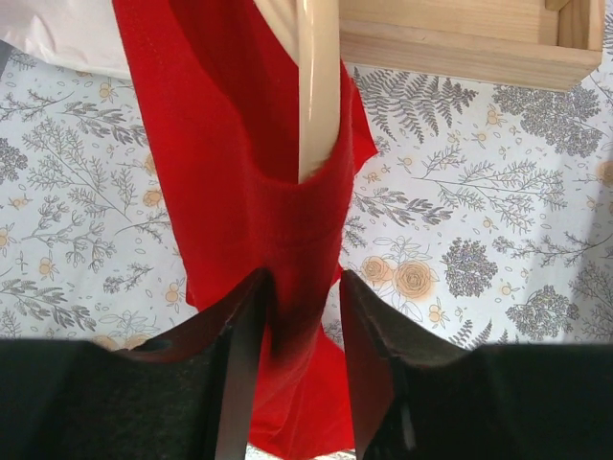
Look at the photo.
If you stretched a string from the spot at (147, 201) straight to the spot at (316, 56), how long would it be?
346 millimetres.
Compare the depth of the spot at (316, 56) and the spot at (353, 127); which is closer to the camera?
The spot at (316, 56).
Camera distance of the spot at (588, 231)?
397 millimetres.
Give the depth of the spot at (383, 73) relative to the camera.
419 millimetres.
Camera-to-spot at (109, 138) range?
407 millimetres.
So how far is the spot at (109, 138) from the spot at (383, 73)?
314 millimetres.
